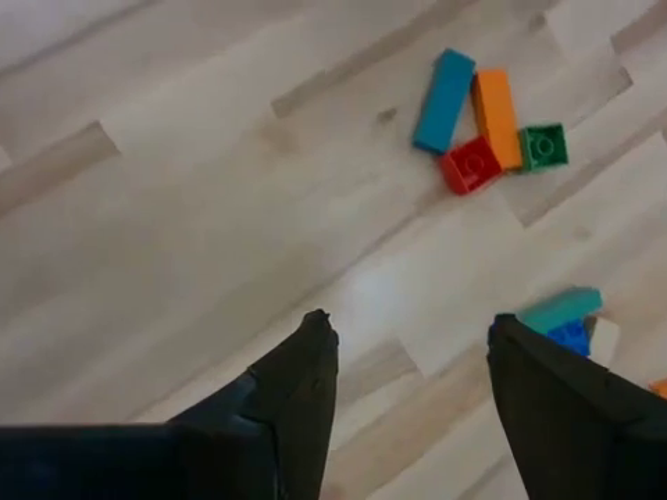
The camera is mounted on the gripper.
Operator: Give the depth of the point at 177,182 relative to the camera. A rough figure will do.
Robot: 30 cm
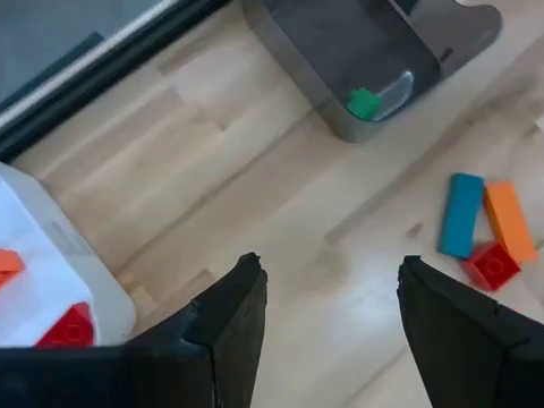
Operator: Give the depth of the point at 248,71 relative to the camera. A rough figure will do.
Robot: 35 cm
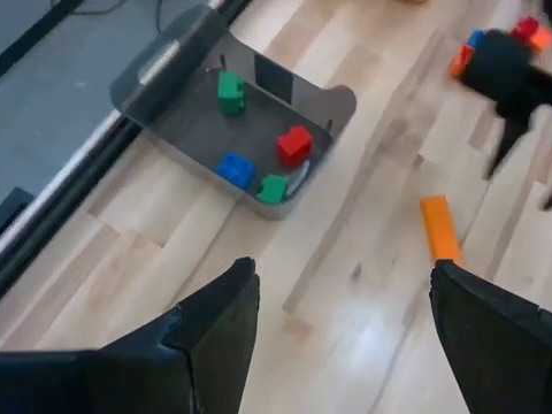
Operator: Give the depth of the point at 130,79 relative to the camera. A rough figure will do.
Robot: 36 cm
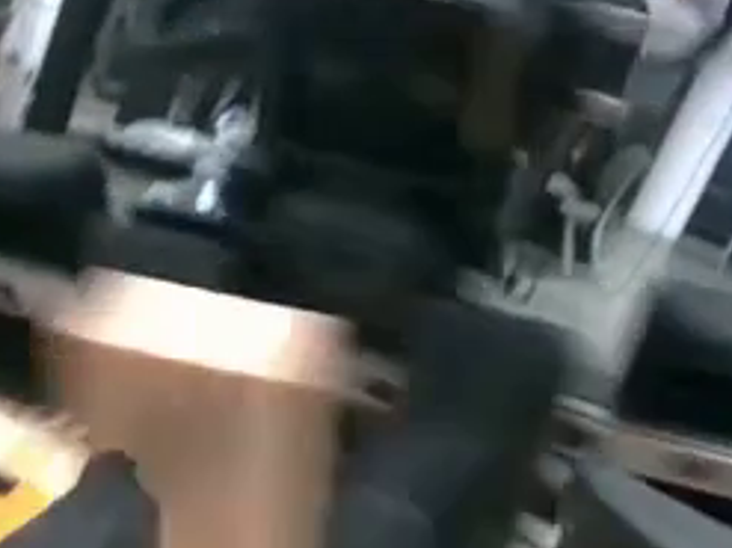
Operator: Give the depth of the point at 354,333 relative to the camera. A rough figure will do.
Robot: 18 cm
